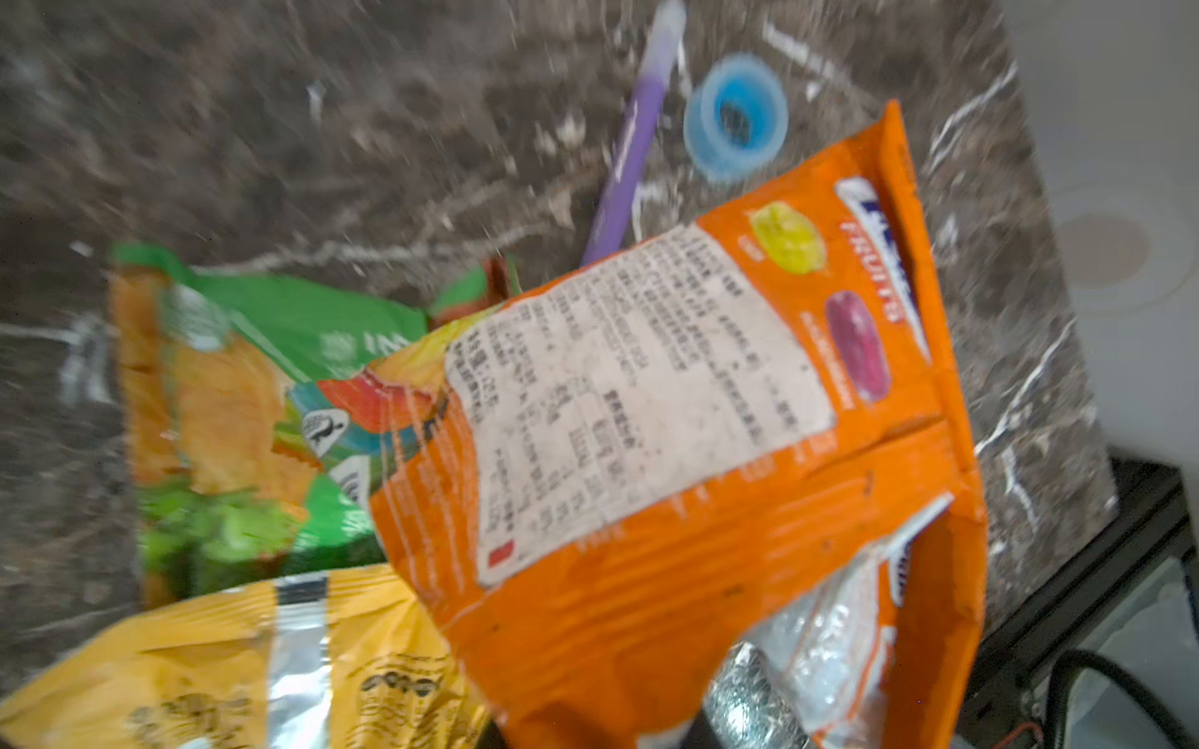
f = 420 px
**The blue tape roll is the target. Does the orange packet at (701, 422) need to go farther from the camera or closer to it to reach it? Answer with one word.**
farther

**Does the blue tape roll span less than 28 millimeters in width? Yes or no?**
no

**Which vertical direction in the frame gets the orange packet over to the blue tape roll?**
up

